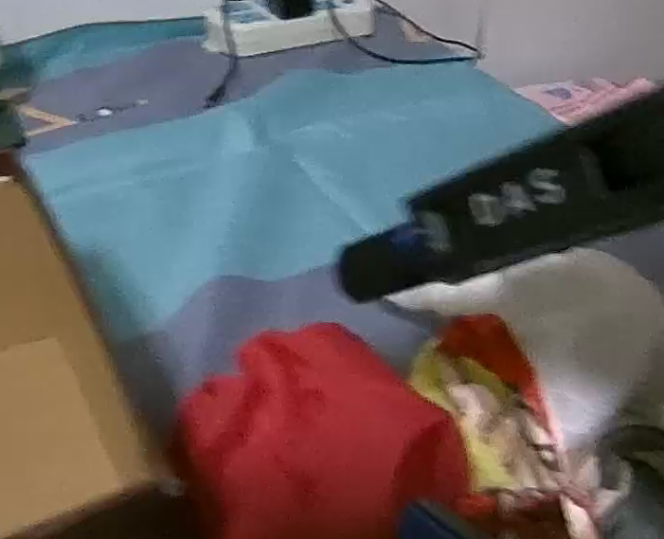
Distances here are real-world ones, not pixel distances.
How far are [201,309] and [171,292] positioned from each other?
0.028m

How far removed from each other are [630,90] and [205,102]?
1.901 feet

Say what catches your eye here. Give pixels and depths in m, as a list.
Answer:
- red stuffed toy [302,464]: 0.219 m

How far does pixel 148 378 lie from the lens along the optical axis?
0.318 meters

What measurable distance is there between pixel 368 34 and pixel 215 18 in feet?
0.502

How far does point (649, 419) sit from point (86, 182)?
1.225 ft

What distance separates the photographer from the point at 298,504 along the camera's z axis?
0.213m

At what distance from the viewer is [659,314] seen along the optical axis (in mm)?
253

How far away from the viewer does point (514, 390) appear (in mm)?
246

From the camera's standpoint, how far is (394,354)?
0.339m

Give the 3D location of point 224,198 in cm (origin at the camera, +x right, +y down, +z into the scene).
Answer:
(-6.7, -4.5, 43.9)

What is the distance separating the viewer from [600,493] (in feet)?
0.736

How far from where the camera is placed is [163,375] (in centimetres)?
31.9

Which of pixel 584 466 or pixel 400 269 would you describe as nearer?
pixel 400 269

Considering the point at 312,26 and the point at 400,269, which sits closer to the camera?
the point at 400,269

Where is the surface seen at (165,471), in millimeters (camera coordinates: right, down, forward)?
(-38, 46, 154)

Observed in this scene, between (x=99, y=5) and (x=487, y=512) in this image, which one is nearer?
(x=487, y=512)

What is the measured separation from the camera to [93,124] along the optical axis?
535 mm
